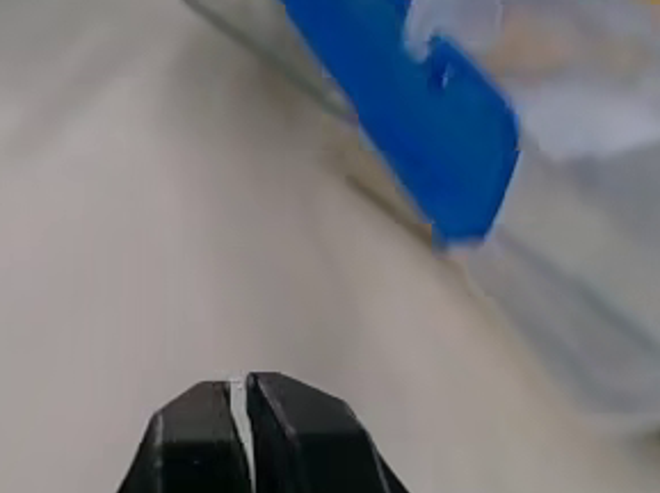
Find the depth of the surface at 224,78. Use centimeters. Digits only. 29.7
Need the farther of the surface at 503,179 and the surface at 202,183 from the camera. surface at 202,183
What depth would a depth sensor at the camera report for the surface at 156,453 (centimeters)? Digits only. 7.3
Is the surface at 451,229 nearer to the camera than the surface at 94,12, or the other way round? surface at 451,229
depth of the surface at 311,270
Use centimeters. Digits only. 23.1
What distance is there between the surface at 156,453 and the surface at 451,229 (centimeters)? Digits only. 9.1
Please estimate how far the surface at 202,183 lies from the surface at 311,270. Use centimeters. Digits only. 4.9
